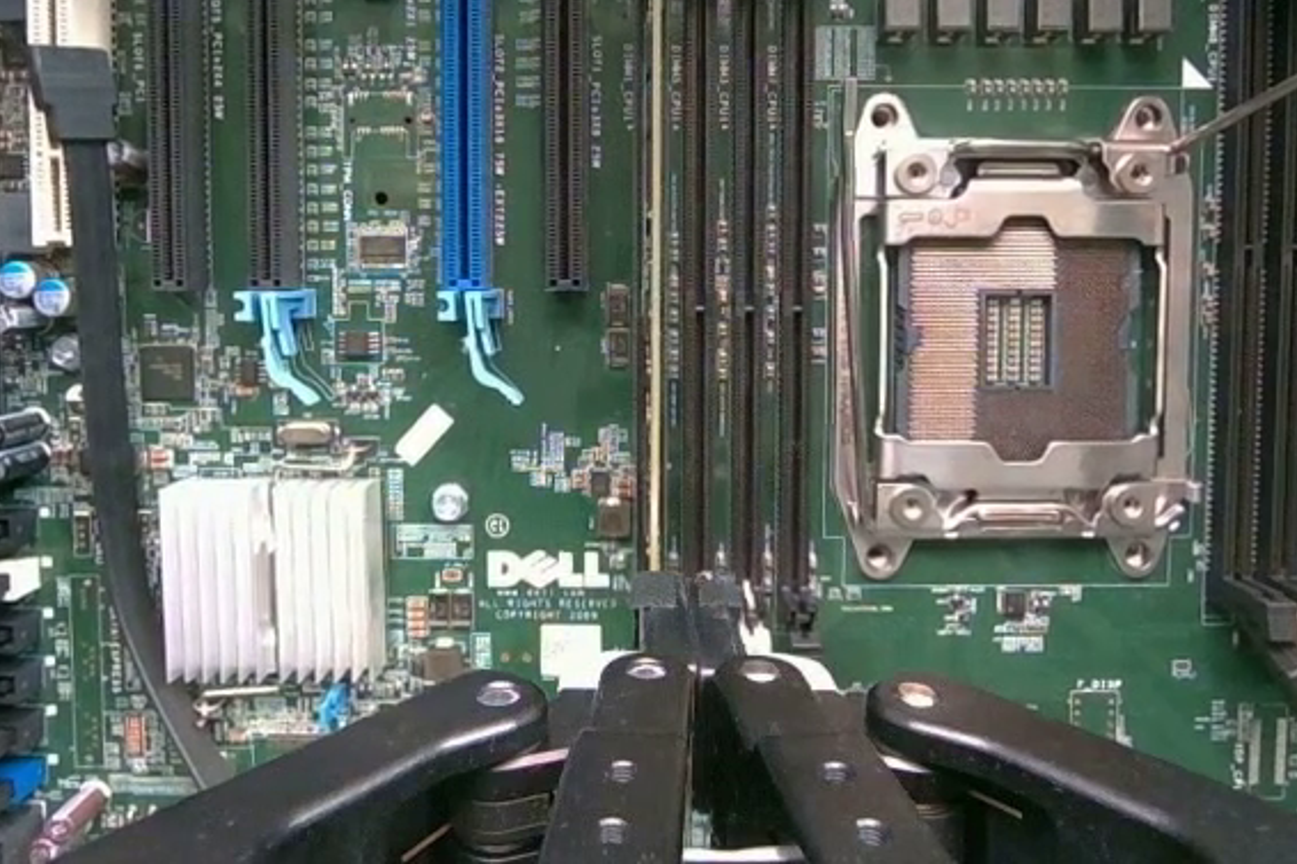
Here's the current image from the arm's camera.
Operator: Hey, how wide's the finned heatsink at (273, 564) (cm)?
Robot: Approximately 4.6 centimetres
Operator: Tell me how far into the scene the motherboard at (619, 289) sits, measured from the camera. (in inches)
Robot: Approximately 7.7 inches
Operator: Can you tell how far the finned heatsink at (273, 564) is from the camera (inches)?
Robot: Approximately 7.5 inches
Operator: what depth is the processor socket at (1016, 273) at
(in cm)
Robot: Approximately 19.3 centimetres
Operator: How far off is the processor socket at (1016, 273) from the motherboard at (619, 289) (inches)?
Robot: Approximately 3.3 inches
